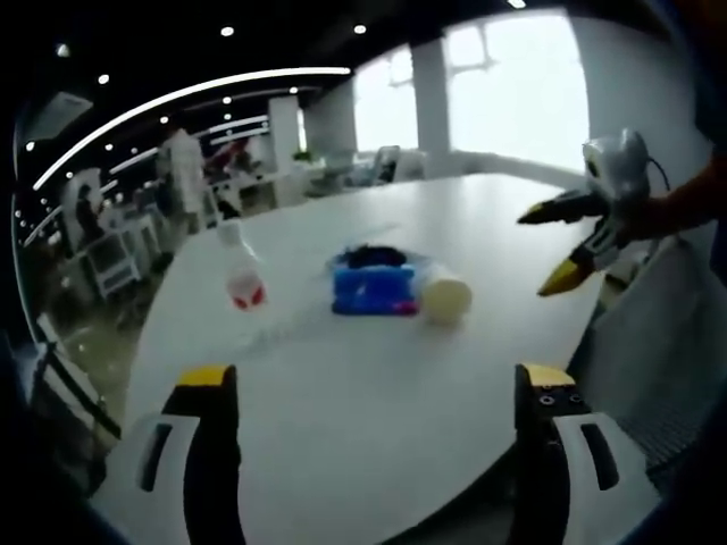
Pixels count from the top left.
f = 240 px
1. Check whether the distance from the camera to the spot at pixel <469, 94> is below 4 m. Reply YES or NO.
YES
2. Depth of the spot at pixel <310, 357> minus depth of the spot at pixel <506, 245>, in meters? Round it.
-0.24 m
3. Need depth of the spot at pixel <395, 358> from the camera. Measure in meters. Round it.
0.28 m
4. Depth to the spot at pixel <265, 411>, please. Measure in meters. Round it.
0.22 m
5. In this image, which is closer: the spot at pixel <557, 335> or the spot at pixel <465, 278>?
The spot at pixel <557, 335>
